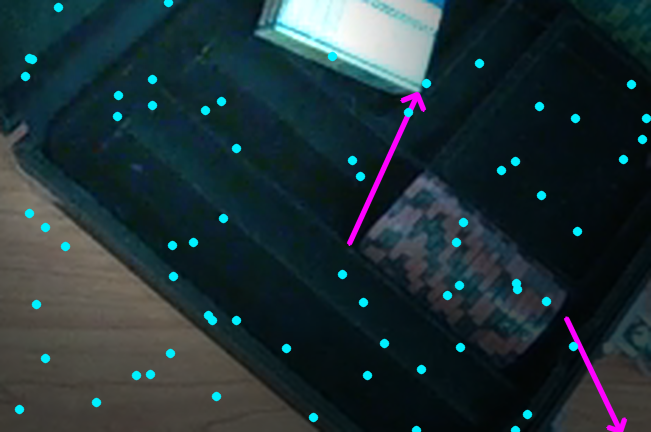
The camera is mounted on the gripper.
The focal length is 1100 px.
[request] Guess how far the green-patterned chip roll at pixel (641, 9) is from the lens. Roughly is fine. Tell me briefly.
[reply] It's roughly 18 in from the lens.
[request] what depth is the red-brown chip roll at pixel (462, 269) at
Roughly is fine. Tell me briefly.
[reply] Somewhere near 15 in.
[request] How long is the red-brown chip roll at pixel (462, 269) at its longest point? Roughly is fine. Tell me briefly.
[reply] Approximately 3 in.
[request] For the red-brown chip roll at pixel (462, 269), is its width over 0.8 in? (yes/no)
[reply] Yes
